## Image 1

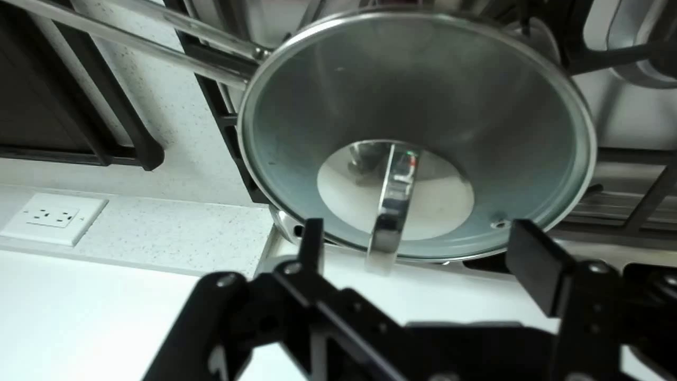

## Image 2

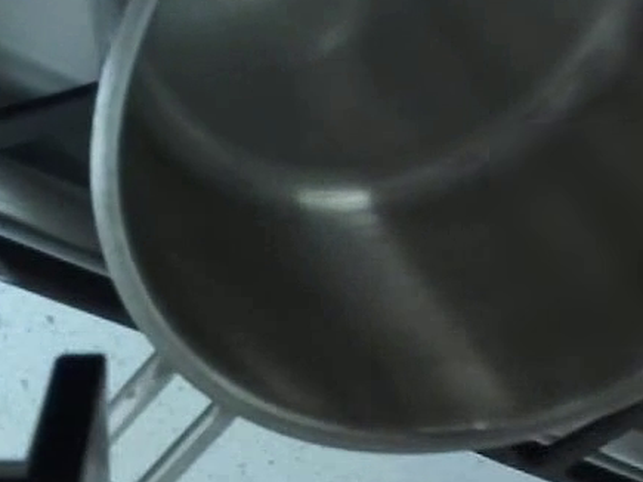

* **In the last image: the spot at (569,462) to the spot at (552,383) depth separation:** 16.5 cm
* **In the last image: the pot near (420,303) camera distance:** 31.0 cm
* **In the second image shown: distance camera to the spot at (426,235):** 32.4 cm
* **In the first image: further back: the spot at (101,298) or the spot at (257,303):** the spot at (101,298)
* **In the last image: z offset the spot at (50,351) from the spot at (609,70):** 8.9 cm
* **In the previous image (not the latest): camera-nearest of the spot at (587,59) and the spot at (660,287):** the spot at (660,287)
